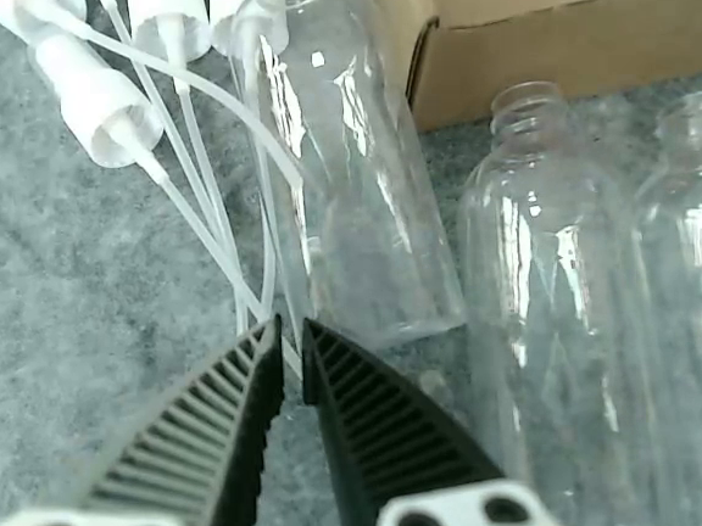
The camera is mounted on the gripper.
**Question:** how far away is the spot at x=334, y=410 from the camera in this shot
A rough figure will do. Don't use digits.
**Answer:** Ten centimetres

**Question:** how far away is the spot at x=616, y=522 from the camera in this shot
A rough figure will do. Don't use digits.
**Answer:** Fourteen centimetres

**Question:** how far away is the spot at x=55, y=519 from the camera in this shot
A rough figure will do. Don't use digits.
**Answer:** Seven centimetres

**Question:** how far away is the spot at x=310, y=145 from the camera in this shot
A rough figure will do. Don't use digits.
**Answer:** Fifteen centimetres

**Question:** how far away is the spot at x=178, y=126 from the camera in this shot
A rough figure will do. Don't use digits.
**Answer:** Eighteen centimetres

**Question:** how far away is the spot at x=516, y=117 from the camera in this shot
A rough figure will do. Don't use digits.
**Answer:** Sixteen centimetres

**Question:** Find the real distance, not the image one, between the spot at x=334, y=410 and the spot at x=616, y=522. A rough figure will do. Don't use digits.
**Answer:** Nine centimetres

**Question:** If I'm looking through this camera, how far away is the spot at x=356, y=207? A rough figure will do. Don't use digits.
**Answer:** Fifteen centimetres

